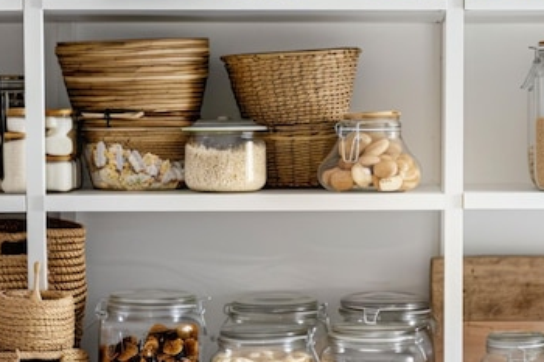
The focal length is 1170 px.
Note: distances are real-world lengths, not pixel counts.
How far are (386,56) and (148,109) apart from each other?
0.52m

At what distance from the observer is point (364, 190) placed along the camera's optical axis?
2098 mm

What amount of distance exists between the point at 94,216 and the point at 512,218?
869 mm

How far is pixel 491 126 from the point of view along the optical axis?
2396 millimetres

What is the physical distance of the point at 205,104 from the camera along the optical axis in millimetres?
2413

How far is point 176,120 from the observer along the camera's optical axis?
2206mm

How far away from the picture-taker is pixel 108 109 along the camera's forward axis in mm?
2206

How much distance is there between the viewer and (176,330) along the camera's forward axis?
83.8 inches

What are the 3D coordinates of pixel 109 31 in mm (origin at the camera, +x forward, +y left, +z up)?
(2416, 332, 306)

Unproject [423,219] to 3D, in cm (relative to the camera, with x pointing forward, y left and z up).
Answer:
(241, -31, -8)

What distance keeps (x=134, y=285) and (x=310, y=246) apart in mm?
373

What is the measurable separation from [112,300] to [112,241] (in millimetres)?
300

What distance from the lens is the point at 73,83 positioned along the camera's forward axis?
2.23 metres

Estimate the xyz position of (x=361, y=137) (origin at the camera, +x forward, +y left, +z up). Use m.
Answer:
(2.11, -0.16, 0.08)

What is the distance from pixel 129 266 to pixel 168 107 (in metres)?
0.42

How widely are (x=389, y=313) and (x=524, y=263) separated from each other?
0.31 metres

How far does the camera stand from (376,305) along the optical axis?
2.25 m

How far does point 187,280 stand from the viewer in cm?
245
